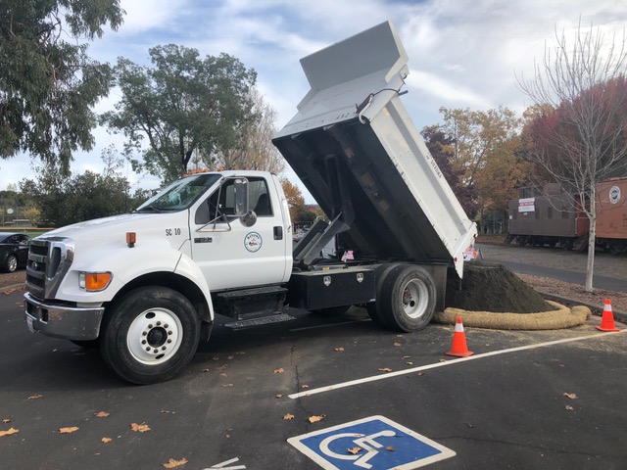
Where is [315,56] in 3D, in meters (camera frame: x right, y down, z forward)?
(0.04, -2.84, 7.84)

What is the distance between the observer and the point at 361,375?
5.47 metres

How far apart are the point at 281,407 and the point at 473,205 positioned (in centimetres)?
3745

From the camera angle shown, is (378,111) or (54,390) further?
(378,111)

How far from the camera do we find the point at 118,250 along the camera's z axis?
17.1 ft

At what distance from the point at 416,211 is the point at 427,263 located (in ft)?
3.67

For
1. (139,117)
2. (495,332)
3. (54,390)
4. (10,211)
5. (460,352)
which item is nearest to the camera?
(54,390)

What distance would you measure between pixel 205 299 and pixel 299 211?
50.8 m

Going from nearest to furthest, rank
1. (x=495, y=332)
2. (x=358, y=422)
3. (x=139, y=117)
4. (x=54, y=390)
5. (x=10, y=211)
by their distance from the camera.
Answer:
(x=358, y=422), (x=54, y=390), (x=495, y=332), (x=139, y=117), (x=10, y=211)

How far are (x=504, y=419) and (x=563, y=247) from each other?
2756cm

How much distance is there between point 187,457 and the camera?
3.64 meters

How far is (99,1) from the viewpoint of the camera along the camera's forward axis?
1253 cm

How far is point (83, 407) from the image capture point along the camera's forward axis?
4676mm

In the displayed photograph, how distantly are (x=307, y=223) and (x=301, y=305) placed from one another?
142 inches

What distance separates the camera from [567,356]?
20.1 feet

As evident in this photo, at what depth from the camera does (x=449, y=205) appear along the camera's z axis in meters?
7.77

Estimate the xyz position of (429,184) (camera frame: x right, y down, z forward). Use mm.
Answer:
(1765, -767, 7500)

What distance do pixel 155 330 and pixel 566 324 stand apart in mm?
6238

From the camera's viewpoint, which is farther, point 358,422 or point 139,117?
point 139,117

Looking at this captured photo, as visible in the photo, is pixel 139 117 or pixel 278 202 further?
pixel 139 117

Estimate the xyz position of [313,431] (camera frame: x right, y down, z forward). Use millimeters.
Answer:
(-4, 1614, 4055)

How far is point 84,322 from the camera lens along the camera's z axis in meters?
4.91

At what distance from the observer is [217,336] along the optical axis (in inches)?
299
